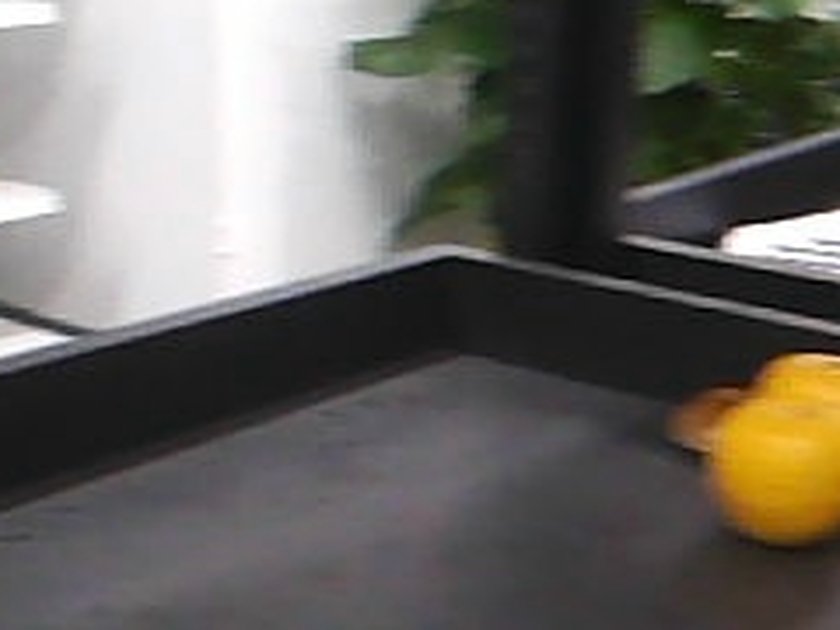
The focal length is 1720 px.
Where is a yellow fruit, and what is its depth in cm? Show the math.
Pixel: (789, 463)
Endpoints: (798, 404), (798, 544)
Apparent size = 544 - 404 = 140 px
Physical size ≈ 7.3 cm
Distance = focal length × physical size / apparent size = 1720 × 7.3 / 140 = 89.7 cm
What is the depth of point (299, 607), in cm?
81.3
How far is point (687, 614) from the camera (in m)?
0.819
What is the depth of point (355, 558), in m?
0.872
